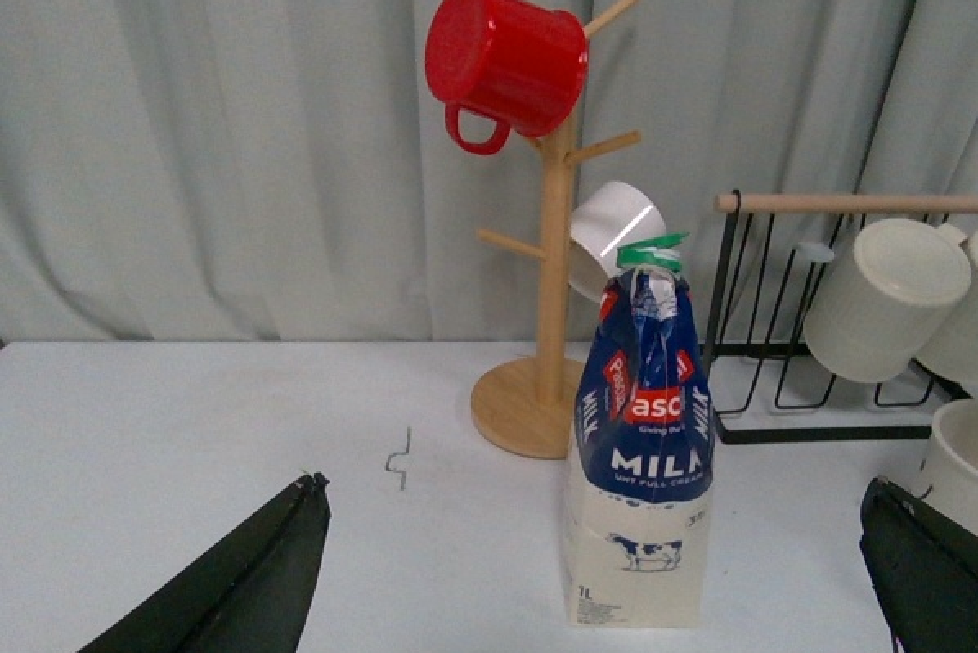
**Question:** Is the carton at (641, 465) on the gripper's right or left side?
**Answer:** I'm going with right.

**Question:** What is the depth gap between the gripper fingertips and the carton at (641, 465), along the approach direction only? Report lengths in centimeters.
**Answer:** It's 14.6 cm.

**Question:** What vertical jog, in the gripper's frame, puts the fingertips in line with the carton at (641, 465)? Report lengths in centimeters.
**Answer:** Shift 12.2 cm down.

